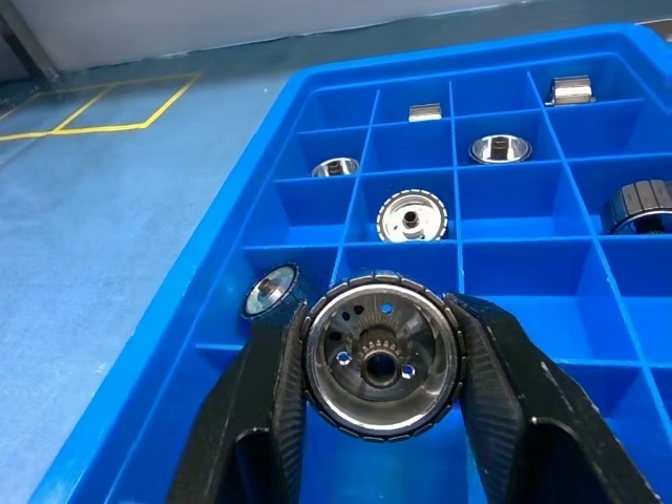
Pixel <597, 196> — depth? ~209 mm
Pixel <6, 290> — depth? ~327 mm
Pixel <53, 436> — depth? ~224 mm
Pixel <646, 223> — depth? ~180 mm
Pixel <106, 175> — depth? ~441 mm
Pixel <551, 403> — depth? ~64 mm
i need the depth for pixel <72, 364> ~257 mm
